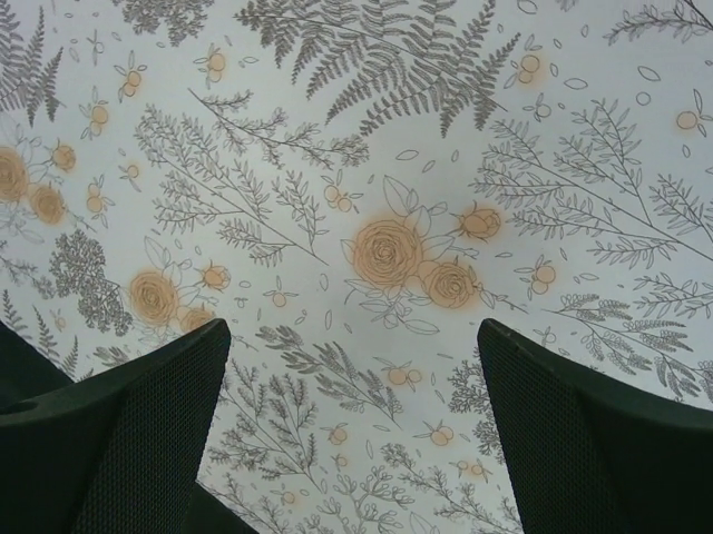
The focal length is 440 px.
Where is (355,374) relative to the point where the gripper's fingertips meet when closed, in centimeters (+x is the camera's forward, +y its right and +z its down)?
(13.1, 0.1, 4.6)

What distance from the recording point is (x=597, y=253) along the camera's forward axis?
229 millimetres

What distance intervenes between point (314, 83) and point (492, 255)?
0.14 meters

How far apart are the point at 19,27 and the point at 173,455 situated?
335mm

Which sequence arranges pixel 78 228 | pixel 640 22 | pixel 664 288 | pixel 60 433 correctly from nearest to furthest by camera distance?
pixel 60 433, pixel 640 22, pixel 664 288, pixel 78 228

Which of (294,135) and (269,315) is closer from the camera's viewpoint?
(294,135)

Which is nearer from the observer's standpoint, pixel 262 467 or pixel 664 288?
pixel 664 288

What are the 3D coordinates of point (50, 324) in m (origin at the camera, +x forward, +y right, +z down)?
(0.339, -0.240, 0.041)

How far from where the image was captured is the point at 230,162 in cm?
27.2

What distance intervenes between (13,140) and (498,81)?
0.33m

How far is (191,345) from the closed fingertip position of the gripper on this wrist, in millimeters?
54

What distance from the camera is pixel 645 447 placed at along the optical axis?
62 mm

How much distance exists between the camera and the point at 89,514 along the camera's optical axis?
0.07 m

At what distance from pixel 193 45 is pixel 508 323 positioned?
0.820ft

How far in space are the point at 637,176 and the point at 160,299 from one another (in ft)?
0.99

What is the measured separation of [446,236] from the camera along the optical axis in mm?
248

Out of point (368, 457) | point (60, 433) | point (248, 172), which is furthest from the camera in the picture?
point (368, 457)

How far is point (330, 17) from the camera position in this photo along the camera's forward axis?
9.42 inches

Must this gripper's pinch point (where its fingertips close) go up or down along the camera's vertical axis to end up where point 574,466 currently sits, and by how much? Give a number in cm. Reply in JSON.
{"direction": "down", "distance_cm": 1.8}

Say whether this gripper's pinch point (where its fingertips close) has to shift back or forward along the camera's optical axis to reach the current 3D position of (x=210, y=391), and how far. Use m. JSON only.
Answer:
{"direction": "back", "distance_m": 0.021}

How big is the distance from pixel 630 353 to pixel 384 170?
0.17 m

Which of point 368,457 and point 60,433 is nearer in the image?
point 60,433

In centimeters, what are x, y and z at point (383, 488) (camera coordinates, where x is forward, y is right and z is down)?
(29.3, 1.8, 14.6)

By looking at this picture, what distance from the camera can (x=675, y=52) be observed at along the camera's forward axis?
7.99 inches

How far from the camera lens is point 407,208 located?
0.25 m

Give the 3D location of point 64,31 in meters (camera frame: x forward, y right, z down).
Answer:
(0.283, -0.192, -0.157)

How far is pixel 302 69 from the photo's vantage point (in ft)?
0.82
